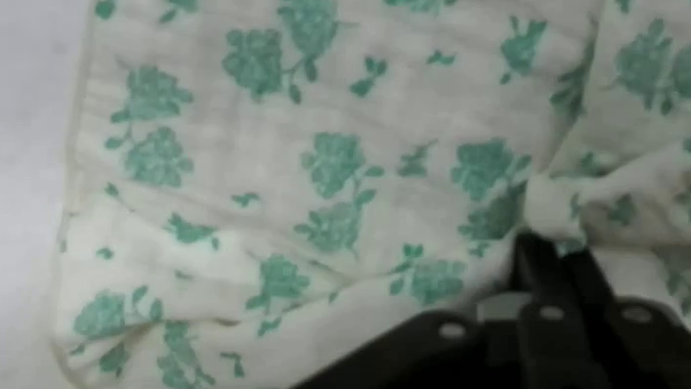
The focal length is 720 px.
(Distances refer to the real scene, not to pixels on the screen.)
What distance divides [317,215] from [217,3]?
0.05m

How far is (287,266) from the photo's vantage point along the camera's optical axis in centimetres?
17.0

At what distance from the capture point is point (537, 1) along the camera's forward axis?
0.482ft

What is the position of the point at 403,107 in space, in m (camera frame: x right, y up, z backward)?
(0.013, 0.019, -0.157)

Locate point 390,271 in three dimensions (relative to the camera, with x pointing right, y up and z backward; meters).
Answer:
(0.011, -0.018, -0.165)

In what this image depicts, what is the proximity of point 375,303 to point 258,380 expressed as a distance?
1.34 inches

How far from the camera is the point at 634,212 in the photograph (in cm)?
14.8

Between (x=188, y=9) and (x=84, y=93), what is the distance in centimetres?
2.9

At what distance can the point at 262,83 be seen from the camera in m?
0.16

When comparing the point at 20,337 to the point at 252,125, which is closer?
the point at 252,125

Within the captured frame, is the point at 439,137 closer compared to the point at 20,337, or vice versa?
the point at 439,137

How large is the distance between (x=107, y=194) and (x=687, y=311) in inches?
5.24

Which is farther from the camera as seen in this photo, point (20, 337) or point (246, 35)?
point (20, 337)

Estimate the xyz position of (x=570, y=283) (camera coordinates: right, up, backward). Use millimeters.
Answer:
(45, -18, -139)

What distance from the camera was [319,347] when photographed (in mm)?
165

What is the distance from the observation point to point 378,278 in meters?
0.16

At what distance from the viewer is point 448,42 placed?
152 millimetres

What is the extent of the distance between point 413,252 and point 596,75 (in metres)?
0.06

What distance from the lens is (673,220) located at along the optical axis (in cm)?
14.7

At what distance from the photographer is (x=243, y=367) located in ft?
0.56

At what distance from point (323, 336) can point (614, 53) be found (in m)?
0.09
